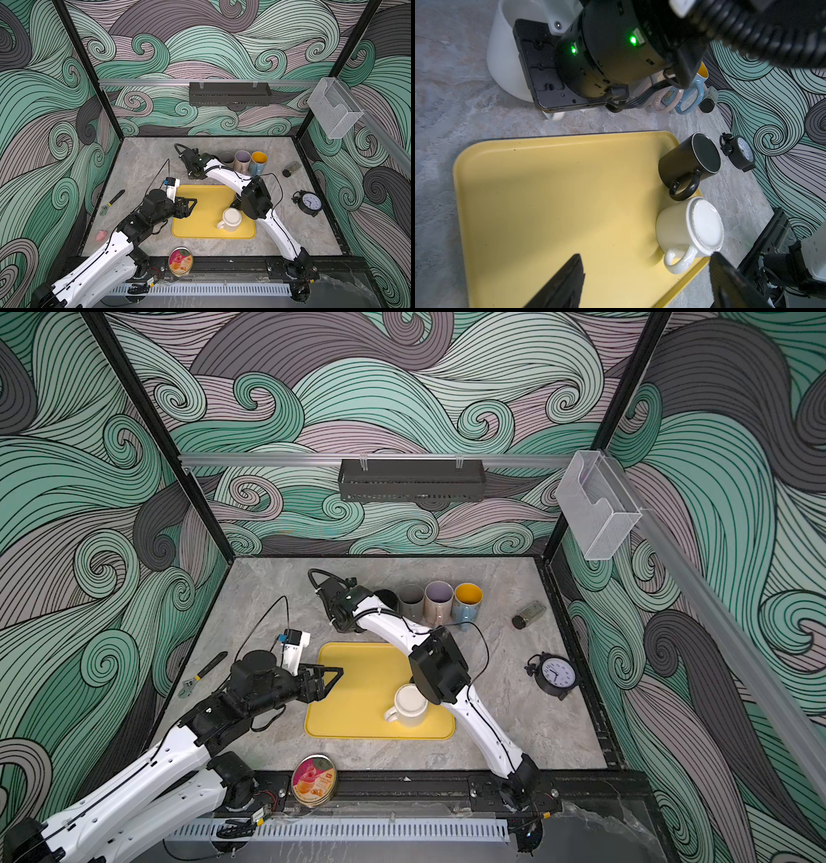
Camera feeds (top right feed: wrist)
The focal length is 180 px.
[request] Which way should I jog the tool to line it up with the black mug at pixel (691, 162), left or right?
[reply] Right.
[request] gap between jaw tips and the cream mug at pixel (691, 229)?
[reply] 17.4 centimeters.
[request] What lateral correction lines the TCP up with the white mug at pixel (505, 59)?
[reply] Left 16.3 centimeters.
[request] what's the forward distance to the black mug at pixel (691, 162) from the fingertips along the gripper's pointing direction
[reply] 20.7 centimeters.
